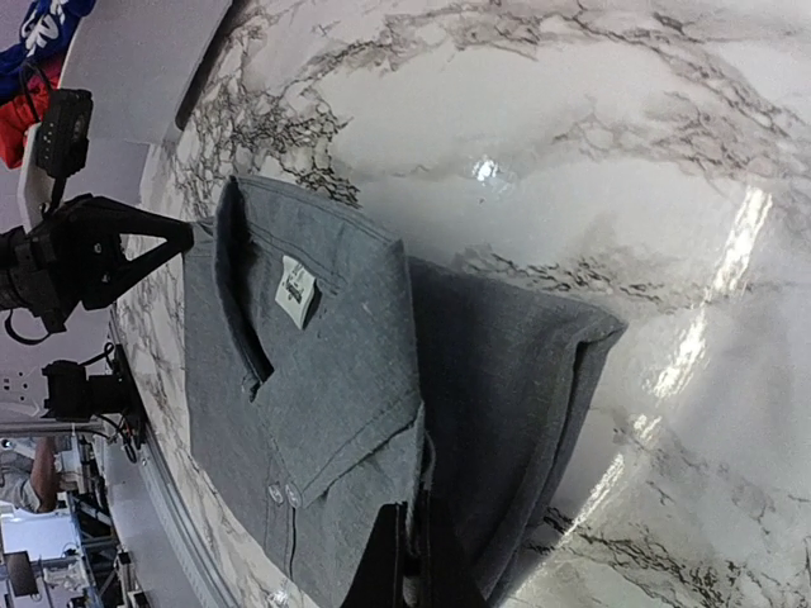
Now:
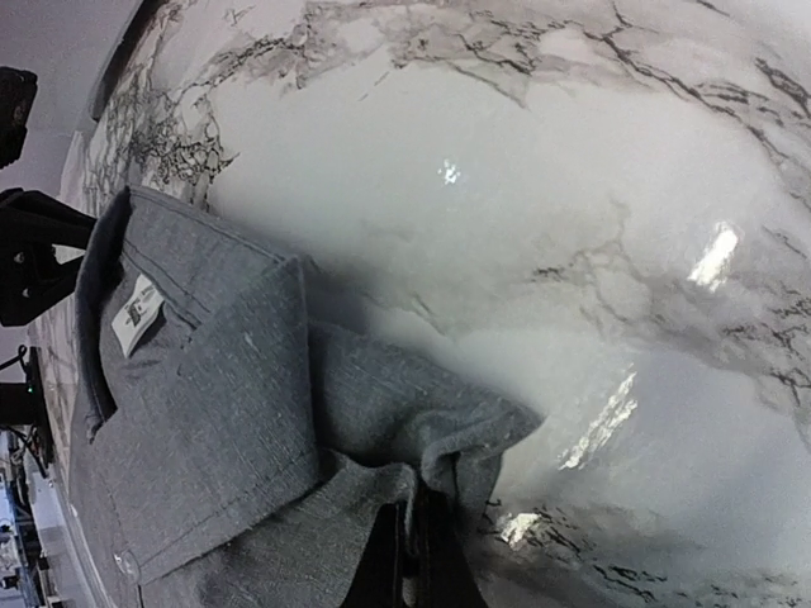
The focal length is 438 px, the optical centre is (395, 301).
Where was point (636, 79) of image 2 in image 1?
[592, 36]
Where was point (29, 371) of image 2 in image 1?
[117, 365]
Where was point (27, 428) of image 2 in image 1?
[117, 416]
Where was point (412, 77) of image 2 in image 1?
[471, 54]
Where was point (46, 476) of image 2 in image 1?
[137, 459]
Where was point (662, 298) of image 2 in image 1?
[619, 135]
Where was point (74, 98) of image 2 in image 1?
[162, 110]
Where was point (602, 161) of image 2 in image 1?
[579, 79]
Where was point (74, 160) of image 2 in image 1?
[155, 169]
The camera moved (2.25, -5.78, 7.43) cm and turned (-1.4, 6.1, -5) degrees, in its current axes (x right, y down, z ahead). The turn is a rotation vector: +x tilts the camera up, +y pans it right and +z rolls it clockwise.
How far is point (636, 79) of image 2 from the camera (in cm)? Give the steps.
In image 1: (592, 36)
Lens distortion: too large to triangulate
Estimated depth ≈ 7.7 cm
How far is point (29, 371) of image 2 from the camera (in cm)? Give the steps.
In image 1: (117, 365)
Lens distortion: too large to triangulate
Estimated depth ≈ 49.1 cm
